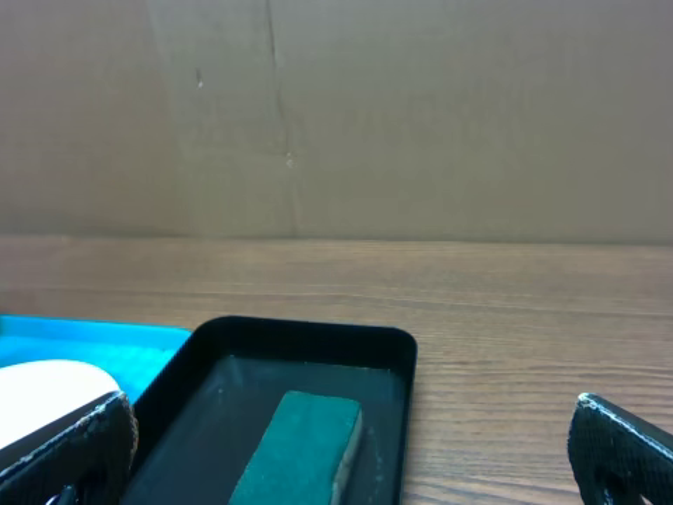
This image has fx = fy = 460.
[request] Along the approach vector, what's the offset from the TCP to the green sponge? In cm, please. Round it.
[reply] 12 cm
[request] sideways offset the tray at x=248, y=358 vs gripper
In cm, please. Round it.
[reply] left: 9 cm
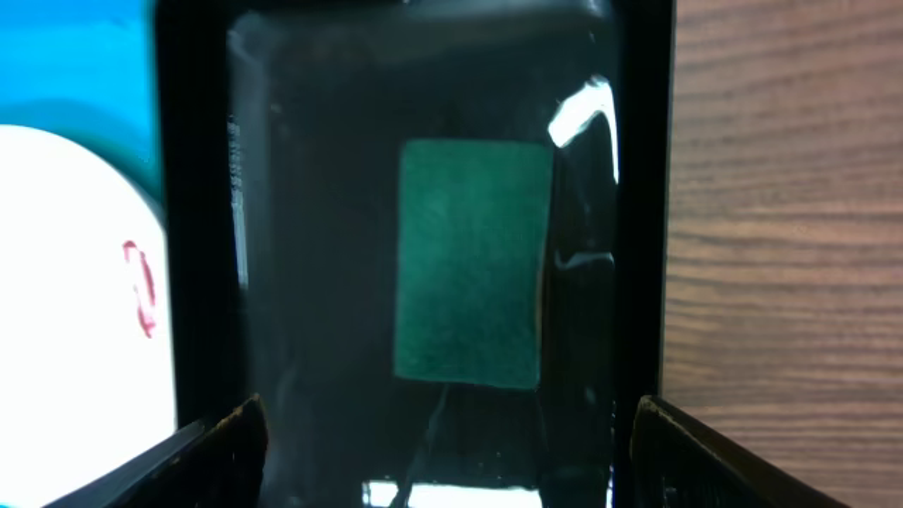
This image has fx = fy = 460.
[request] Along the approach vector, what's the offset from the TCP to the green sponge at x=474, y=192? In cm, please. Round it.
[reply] 9 cm
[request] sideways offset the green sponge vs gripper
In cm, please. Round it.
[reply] right: 1 cm
